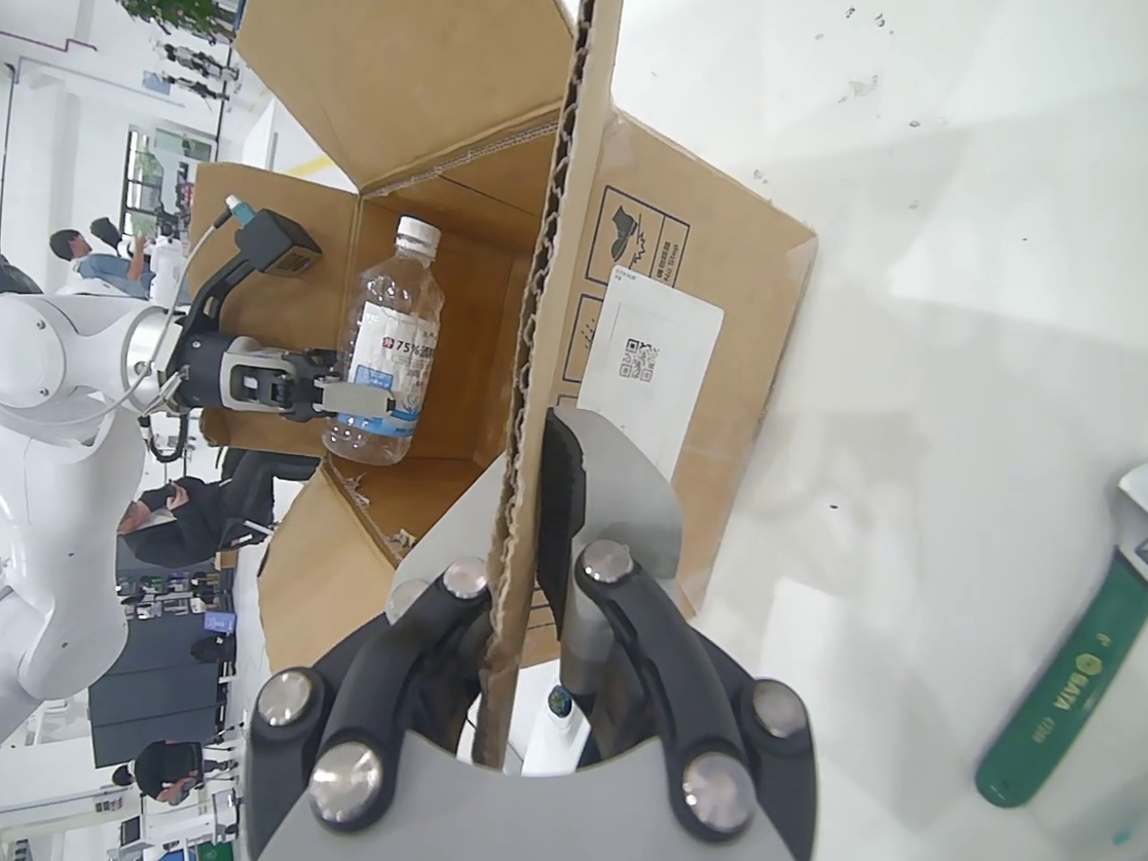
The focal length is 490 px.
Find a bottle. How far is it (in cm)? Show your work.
Position in the image: (387, 358)
Edges: (363, 464), (417, 218)
Apparent size = √((417 − 363)² + (464 − 218)²) = 252 px
Actual size ≈ 18.3 cm
Depth = focal length × actual size / apparent size = 490 × 18.3 / 252 = 35.6 cm
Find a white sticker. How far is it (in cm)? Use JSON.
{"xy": [650, 337], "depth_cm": 18.2}
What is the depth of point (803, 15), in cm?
26.2
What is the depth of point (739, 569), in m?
0.288
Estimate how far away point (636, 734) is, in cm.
7.3
